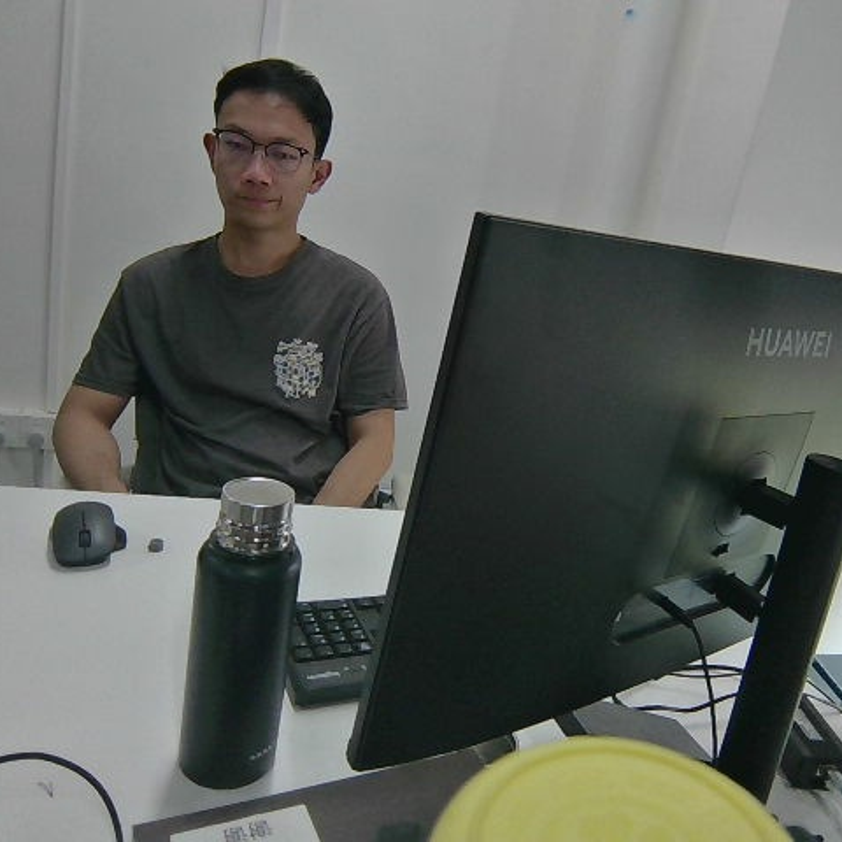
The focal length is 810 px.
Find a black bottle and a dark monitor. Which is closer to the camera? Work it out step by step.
Black bottle: at (246, 588), depth: about 54.7 cm
Dark monitor: at (628, 381), depth: about 44.6 cm
Comparison: 44.6 < 54.7
Closer to the camera: dark monitor
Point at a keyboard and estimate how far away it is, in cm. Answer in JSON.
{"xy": [332, 644], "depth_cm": 75.5}
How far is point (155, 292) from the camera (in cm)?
133.0
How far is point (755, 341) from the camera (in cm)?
50.9
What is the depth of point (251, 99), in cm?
123.2
